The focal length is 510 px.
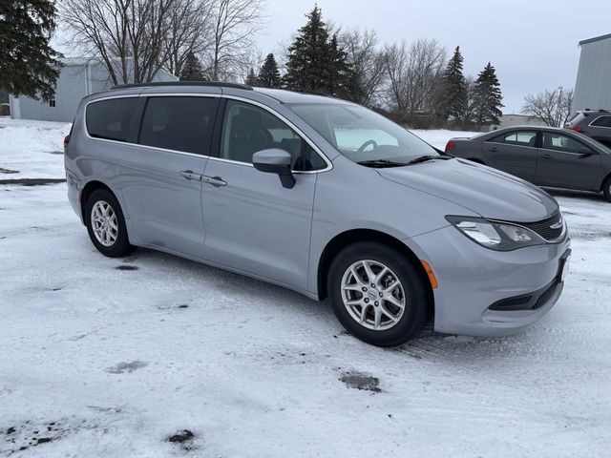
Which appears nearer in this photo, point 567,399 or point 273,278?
point 567,399

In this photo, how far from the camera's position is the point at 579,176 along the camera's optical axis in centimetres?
973

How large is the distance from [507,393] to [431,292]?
2.32 ft

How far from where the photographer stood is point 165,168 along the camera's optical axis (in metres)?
4.39

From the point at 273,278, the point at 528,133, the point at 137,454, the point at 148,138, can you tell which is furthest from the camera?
the point at 528,133

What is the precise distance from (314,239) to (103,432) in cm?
174

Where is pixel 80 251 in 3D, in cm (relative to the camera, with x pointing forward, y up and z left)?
(539, -24, 239)

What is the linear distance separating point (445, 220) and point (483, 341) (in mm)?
1092

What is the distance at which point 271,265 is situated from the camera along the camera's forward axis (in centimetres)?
379

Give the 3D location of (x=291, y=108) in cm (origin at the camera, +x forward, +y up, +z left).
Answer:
(387, 92, 11)

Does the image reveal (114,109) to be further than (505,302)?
Yes

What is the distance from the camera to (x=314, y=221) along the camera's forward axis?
3.48 m

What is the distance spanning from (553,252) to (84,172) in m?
4.36

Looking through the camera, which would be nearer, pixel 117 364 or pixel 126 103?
pixel 117 364

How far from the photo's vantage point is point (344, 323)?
351cm

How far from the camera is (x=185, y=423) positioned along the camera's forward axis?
2.53m

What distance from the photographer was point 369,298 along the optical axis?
3.33 m

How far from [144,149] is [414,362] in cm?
303

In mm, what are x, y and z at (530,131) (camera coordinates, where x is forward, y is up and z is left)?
(10258, 1977, -4543)

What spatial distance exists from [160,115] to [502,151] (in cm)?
795

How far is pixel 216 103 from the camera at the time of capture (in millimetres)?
4211

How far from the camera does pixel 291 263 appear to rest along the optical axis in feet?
12.1

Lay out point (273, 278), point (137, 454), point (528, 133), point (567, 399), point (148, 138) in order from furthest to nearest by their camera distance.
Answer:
point (528, 133) > point (148, 138) > point (273, 278) > point (567, 399) > point (137, 454)
